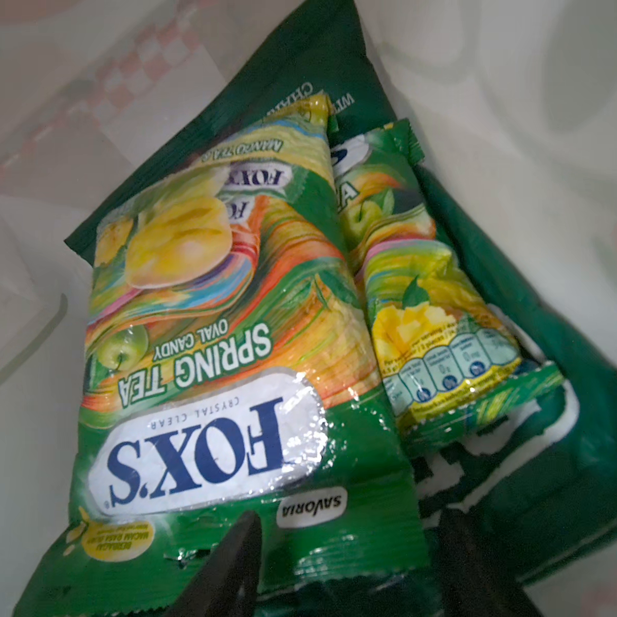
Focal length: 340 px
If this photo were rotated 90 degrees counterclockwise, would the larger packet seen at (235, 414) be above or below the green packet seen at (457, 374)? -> below
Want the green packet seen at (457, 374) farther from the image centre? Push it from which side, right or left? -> left
